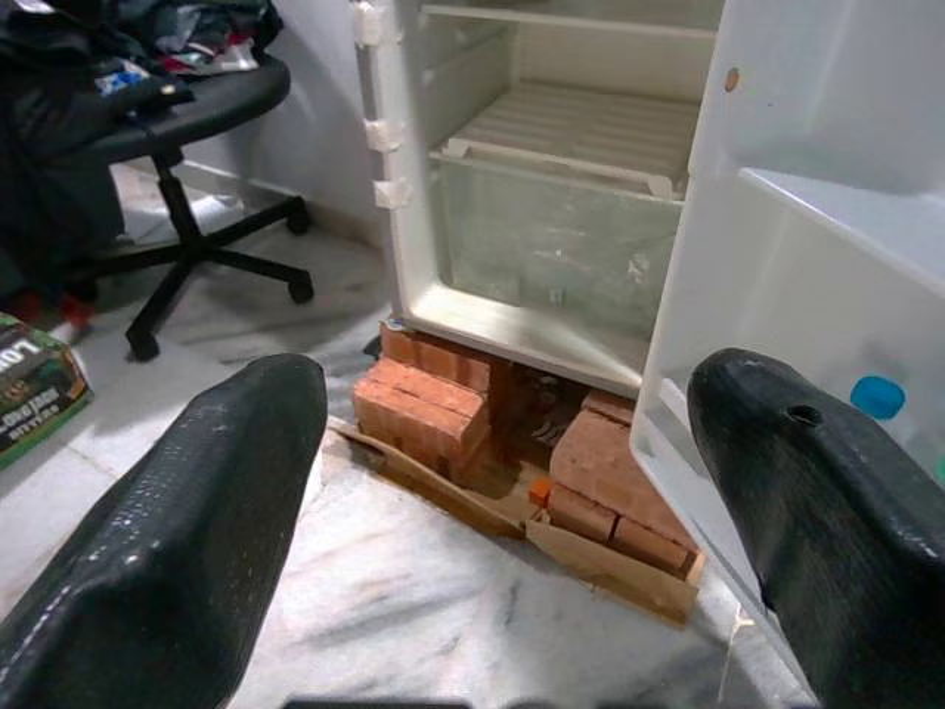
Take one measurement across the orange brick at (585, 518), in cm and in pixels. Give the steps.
True span ≈ 9.1 cm
Endpoints: (549, 501), (612, 532)
Span in pixels = √((612 - 549)² + (532 - 501)²) = 70 px
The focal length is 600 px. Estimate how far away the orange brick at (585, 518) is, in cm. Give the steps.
Depth = focal length × true span / span in pixels = 600 × 9.1 / 70 = 78.0 cm
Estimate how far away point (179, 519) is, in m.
0.058
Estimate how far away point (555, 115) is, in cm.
83.3
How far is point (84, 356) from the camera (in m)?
1.222
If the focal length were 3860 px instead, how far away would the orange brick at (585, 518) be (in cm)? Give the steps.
Depth = focal length × true span / span in pixels = 3860 × 9.1 / 70 = 501.8 cm
